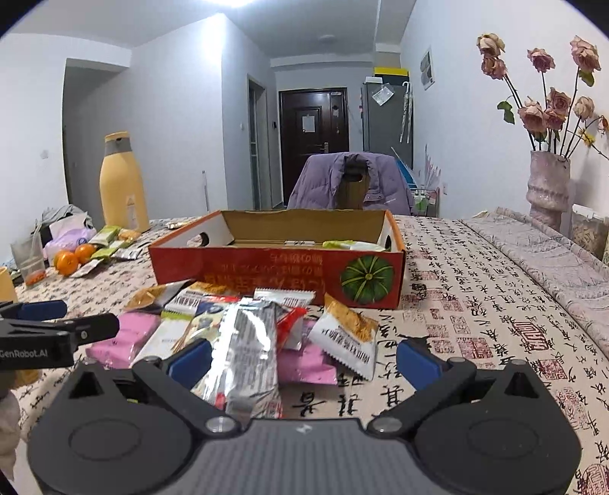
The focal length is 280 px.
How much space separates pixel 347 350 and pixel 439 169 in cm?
211.8

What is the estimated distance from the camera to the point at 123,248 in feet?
1.908

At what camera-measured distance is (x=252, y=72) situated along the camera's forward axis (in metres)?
3.104

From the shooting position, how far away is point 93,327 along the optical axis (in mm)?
153

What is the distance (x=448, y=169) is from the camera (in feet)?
5.487

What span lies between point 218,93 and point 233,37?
0.901 meters

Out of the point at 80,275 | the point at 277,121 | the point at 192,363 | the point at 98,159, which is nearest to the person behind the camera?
the point at 192,363

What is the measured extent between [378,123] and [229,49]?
75.10 inches

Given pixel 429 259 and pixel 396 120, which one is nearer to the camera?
pixel 429 259

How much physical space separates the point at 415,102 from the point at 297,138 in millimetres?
2513

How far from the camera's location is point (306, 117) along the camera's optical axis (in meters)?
4.314

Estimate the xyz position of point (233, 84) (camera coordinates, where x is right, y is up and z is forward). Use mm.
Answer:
(-820, 2182, 2644)

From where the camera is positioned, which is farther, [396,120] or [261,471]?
[396,120]

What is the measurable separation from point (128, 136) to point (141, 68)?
3.022 metres

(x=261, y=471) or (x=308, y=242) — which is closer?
(x=261, y=471)

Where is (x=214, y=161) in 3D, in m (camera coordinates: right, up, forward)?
(-0.946, 1.186, 2.695)

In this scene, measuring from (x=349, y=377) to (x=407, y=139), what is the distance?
316.6cm

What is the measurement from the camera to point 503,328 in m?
0.256

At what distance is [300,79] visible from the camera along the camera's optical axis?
3971 mm

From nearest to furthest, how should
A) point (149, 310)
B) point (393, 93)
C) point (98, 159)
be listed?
1. point (149, 310)
2. point (393, 93)
3. point (98, 159)

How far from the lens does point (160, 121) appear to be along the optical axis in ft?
8.328

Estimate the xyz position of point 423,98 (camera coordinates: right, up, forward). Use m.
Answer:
(1.084, 1.624, 2.080)

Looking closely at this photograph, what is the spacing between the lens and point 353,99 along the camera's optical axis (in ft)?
13.295
